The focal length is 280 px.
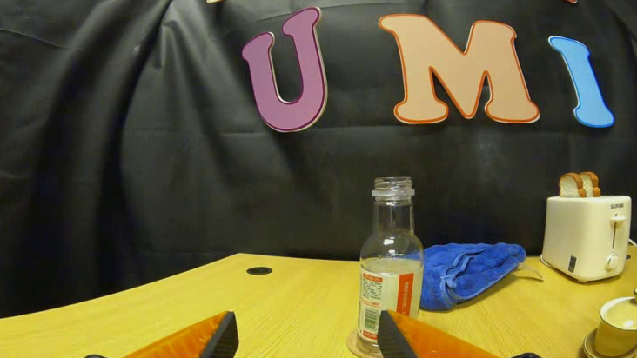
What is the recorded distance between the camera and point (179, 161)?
73.0cm

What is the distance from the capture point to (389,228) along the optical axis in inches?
9.02

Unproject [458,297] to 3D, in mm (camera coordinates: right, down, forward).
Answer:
(179, 166, 291)

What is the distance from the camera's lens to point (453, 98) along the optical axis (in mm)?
533

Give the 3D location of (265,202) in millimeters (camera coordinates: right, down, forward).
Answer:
(-130, 64, 676)

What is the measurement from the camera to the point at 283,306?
0.356 metres

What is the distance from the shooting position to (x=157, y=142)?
2.397 feet

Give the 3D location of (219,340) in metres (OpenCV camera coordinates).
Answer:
(-0.043, 0.080, 0.097)

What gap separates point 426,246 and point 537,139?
0.382m

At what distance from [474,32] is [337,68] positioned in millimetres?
368

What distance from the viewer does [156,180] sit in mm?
725

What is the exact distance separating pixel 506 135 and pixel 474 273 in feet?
1.199

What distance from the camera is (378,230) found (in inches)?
9.25

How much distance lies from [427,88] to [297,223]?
46.4 centimetres

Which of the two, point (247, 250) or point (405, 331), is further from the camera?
point (247, 250)

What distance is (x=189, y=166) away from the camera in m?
0.730

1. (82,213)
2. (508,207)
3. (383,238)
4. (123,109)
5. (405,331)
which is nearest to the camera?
(405,331)

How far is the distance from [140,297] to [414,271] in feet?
1.387

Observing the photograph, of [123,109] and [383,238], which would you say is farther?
[123,109]

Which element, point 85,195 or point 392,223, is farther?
point 85,195

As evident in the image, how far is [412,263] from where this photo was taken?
215mm

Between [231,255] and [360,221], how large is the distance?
0.365 metres

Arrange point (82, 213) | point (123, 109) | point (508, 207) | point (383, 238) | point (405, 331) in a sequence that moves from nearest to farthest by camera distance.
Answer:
point (405, 331) → point (383, 238) → point (508, 207) → point (82, 213) → point (123, 109)
